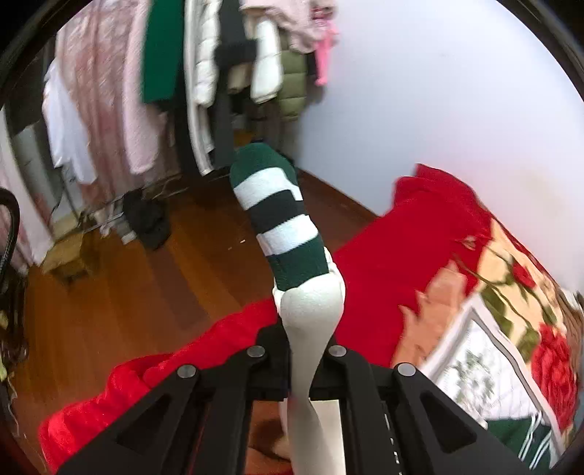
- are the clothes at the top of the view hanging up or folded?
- They're hanging up.
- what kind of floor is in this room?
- It's a brown, wood-look floor.
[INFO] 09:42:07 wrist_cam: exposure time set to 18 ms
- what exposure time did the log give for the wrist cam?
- 18 ms
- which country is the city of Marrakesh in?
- Morocco
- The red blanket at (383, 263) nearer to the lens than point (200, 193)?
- yes
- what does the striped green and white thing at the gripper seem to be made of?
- It looks like soft fabric.
